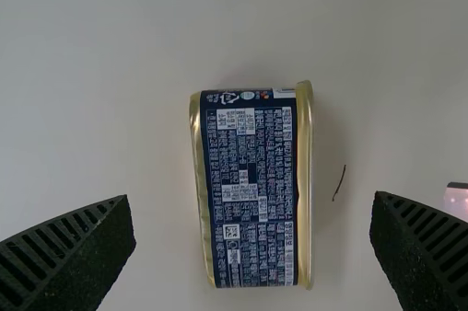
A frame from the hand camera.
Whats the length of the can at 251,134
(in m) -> Roughly 0.089 m at its longest.
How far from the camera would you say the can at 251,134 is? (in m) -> 0.148 m or so.
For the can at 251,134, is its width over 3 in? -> Nope.
